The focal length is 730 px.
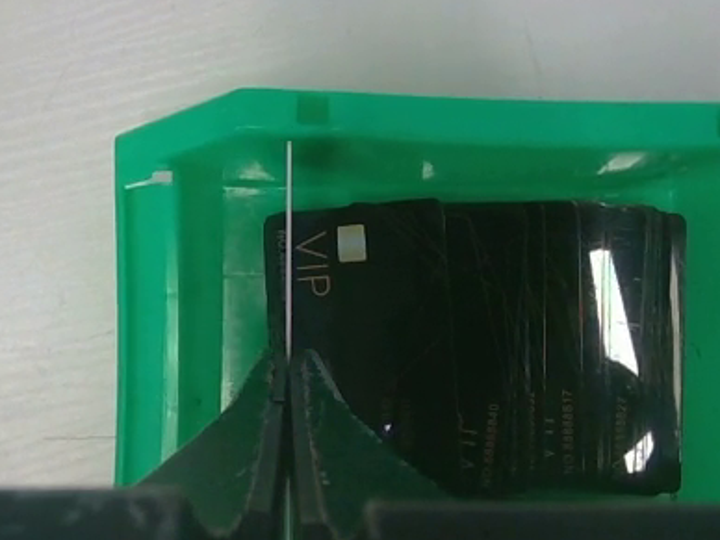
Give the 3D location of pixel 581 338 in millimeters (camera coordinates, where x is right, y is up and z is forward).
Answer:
(66, -21, 223)

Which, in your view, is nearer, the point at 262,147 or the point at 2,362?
the point at 262,147

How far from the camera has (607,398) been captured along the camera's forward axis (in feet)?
0.735

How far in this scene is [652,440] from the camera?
0.743 feet

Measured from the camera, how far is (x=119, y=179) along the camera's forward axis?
7.77 inches

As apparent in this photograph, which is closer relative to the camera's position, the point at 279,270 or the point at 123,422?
the point at 123,422

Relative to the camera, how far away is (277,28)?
234 millimetres

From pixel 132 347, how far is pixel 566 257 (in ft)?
0.424

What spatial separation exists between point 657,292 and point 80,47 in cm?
19.7

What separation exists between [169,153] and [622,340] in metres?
0.144

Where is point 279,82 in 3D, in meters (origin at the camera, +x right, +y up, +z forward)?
(-0.027, 0.061, 0.235)

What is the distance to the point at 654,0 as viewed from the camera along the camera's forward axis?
0.242 meters

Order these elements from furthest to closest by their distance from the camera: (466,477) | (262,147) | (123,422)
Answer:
1. (466,477)
2. (123,422)
3. (262,147)

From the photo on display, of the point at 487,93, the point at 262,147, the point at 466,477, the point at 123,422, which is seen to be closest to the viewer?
the point at 262,147

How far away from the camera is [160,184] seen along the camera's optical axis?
0.190 metres

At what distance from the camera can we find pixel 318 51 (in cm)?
23.5

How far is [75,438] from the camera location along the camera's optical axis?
0.229 m

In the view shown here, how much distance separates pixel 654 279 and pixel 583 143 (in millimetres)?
80

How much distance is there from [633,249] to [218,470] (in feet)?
0.566

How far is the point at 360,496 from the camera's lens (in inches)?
3.08

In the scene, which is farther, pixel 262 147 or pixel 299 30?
pixel 299 30

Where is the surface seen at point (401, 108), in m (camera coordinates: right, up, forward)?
(0.009, 0.035, 0.159)

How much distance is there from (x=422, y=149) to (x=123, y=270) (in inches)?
3.50
